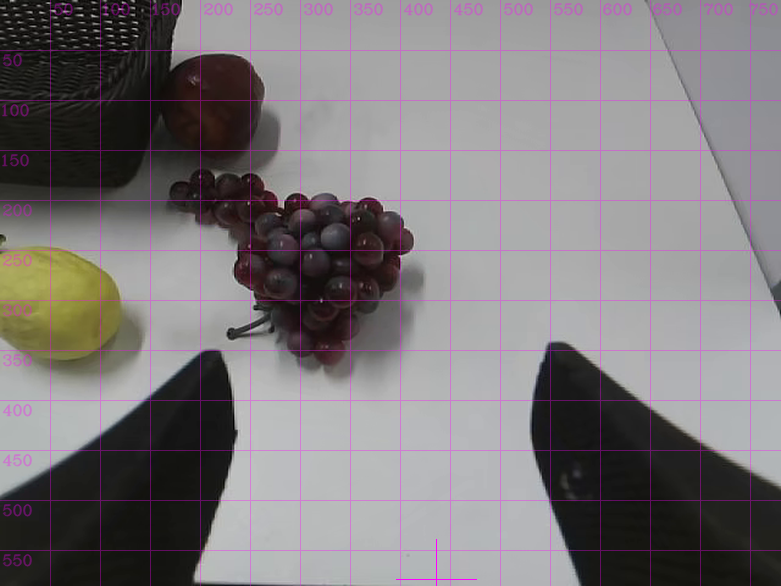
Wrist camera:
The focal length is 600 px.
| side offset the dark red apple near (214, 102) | Left 11.6cm. |
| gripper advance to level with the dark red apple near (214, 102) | 34.0cm. |
